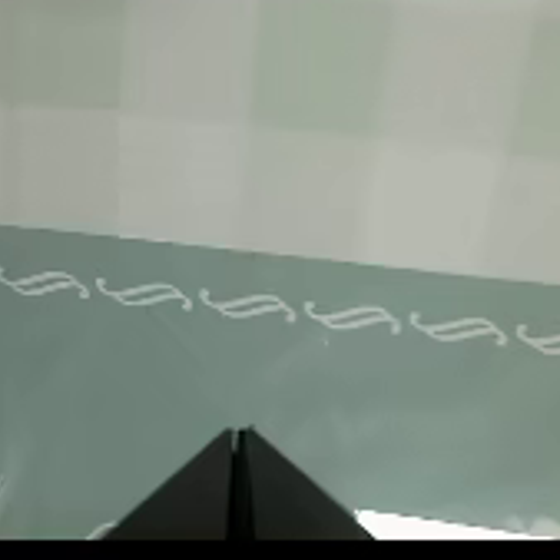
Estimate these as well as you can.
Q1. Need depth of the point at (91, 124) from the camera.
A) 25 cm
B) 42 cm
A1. A)

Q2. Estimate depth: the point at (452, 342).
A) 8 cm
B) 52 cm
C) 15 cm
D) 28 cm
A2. D)

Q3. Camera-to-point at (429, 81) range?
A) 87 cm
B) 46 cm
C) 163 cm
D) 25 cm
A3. D)

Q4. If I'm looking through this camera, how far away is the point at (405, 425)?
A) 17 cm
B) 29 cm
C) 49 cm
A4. B)

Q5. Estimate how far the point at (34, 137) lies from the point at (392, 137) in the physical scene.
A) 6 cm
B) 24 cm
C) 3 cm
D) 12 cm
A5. D)

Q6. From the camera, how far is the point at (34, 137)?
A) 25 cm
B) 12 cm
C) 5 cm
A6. A)

